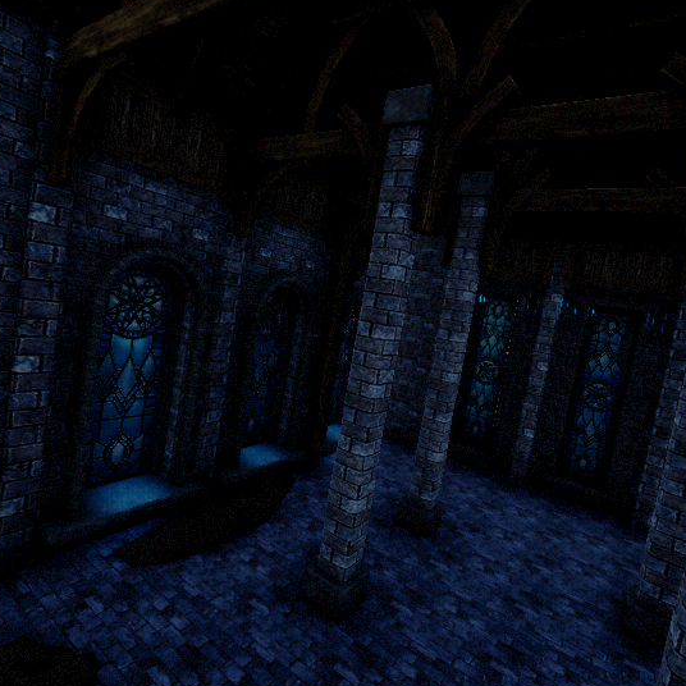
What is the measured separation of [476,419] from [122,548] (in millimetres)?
10088

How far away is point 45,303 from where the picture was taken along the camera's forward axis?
5415 millimetres

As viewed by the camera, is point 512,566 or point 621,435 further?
point 621,435

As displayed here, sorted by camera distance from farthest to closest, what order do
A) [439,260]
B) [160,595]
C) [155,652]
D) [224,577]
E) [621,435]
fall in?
[439,260], [621,435], [224,577], [160,595], [155,652]

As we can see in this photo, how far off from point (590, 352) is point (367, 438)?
8655 mm

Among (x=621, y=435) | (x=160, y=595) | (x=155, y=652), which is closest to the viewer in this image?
(x=155, y=652)

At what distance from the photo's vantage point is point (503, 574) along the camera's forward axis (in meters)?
7.52

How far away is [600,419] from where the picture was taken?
437 inches

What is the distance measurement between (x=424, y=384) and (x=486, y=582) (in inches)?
274

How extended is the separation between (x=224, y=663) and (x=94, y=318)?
4.69m

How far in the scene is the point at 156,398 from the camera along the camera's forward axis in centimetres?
752

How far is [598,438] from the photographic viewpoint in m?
11.1

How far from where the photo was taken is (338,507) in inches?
229

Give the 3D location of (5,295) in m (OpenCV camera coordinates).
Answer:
(-4.15, -0.60, 5.12)

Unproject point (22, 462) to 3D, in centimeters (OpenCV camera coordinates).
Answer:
(-426, 159, 558)

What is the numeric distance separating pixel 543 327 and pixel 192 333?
30.5 ft

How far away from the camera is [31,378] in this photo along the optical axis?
546 centimetres

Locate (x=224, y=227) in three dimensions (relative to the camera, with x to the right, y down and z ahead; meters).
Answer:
(-2.15, -2.13, 7.49)

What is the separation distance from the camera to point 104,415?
6.81 metres

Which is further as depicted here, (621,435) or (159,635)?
(621,435)

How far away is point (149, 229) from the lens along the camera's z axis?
251 inches

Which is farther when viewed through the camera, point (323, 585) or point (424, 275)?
point (424, 275)

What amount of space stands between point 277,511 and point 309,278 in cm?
513
